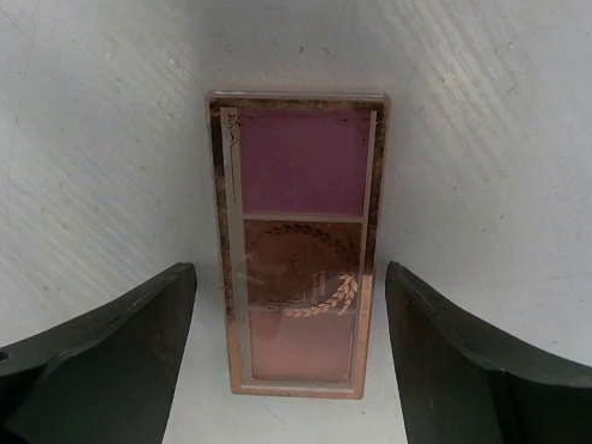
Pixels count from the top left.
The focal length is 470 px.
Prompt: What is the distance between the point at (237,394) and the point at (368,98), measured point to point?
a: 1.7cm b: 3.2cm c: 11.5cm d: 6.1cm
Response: c

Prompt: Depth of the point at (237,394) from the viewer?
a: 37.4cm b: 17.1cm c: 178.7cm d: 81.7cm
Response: b

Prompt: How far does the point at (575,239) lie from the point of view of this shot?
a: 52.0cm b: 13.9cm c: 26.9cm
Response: b

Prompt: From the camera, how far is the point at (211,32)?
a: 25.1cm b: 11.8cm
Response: b

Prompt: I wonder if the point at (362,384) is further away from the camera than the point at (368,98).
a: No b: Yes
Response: b

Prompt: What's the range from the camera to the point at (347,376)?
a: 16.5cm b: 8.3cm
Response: a

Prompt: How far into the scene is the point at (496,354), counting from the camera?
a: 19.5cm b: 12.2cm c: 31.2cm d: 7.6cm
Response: d

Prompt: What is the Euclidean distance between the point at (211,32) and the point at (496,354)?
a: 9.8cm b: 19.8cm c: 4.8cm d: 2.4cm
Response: a

